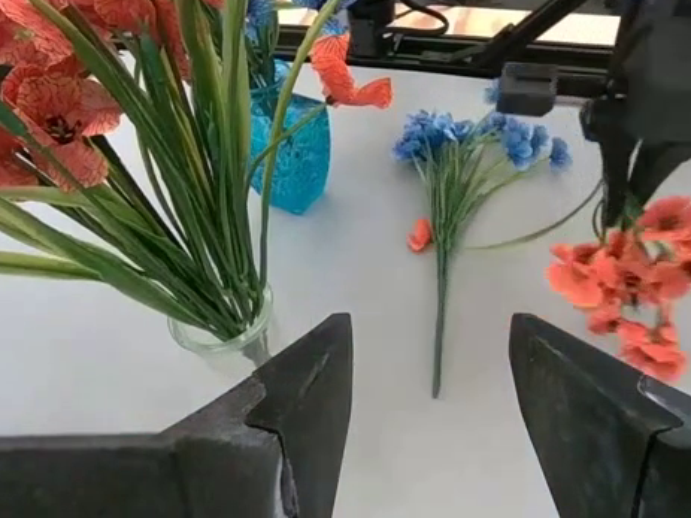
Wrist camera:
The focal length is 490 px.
> How much space is there between your fingertips and the blue flower at column 558, row 160?
15.3 inches
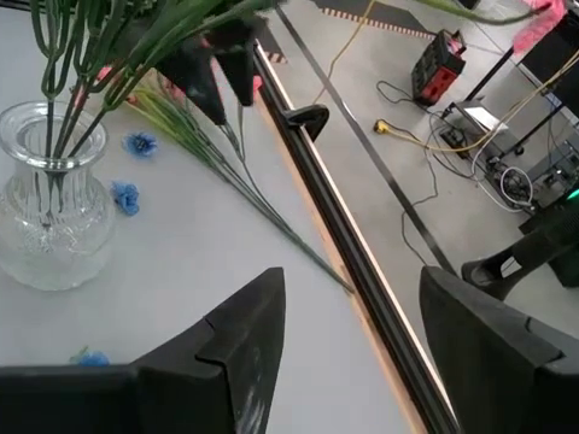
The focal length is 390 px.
> How much space is there between your fingertips and the blue flower at column 140, row 145?
13.9 inches
